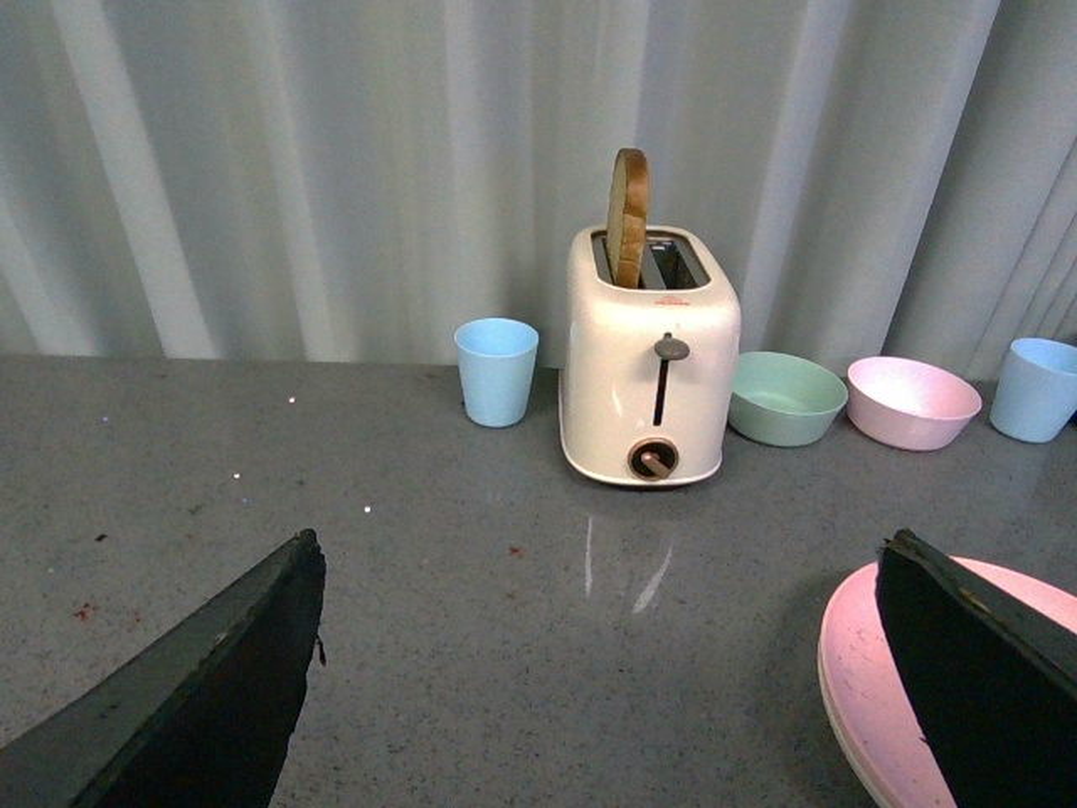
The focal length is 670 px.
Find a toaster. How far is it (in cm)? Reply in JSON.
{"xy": [652, 349], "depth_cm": 47.8}
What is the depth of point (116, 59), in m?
0.57
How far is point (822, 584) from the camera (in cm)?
47.7
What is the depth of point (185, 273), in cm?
67.8
